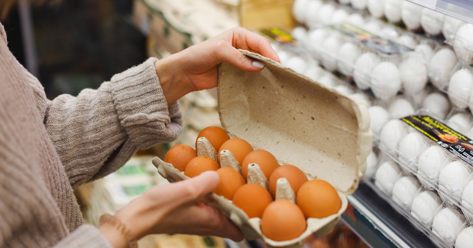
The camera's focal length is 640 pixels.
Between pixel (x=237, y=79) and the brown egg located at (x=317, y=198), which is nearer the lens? the brown egg located at (x=317, y=198)
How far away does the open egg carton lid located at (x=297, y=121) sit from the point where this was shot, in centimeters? 75.7 centimeters
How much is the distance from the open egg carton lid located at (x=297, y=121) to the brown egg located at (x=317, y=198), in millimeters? 122 millimeters
